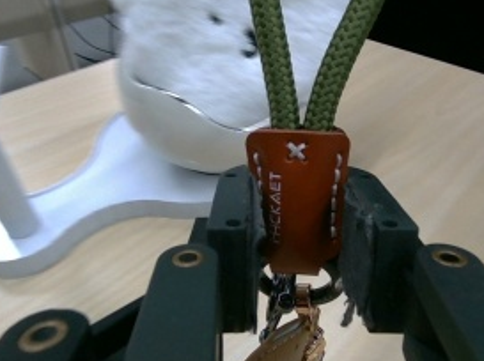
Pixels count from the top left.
### Measure longest side of the brown leather key tag at (296, 156). No need to be exact.
0.04 m

### In this image, is the brown leather key tag at (296, 156) narrower than 0.04 m?
yes

